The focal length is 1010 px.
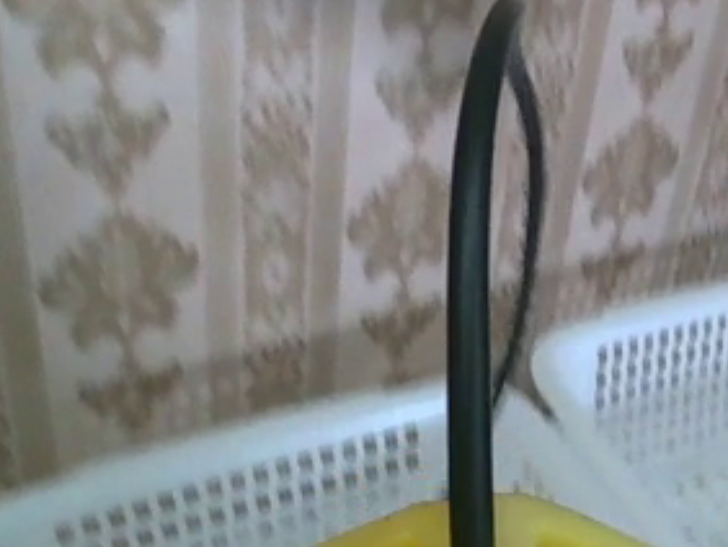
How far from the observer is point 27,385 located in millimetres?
464

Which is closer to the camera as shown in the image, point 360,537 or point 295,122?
point 360,537

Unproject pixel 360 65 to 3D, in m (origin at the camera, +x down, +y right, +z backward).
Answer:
(-0.092, -0.001, -0.441)

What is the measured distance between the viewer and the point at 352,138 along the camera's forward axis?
18.18 inches

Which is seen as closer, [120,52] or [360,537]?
[360,537]

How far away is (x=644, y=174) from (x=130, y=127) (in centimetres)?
29.5

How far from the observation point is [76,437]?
19.38 inches

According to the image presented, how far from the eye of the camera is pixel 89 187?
1.379 feet

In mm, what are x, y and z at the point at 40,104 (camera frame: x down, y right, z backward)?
(-65, -123, -391)

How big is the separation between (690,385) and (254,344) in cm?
25.1

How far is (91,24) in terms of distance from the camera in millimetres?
381

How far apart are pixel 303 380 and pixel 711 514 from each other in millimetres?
239

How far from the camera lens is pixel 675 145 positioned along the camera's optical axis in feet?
1.836

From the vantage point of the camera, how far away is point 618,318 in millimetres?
534

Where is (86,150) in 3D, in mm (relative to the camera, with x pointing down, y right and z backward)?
(-50, -110, -410)

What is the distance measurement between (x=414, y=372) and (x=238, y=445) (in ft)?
0.480

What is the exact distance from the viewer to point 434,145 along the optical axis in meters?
0.484

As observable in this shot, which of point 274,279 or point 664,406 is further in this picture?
point 664,406

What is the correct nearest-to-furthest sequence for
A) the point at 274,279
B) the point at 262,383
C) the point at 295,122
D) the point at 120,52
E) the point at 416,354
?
the point at 120,52 → the point at 295,122 → the point at 274,279 → the point at 262,383 → the point at 416,354

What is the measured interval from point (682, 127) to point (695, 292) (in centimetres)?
9.4

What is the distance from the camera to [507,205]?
528 mm

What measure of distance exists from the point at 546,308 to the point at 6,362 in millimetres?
295

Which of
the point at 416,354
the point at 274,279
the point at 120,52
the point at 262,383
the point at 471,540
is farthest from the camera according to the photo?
the point at 416,354
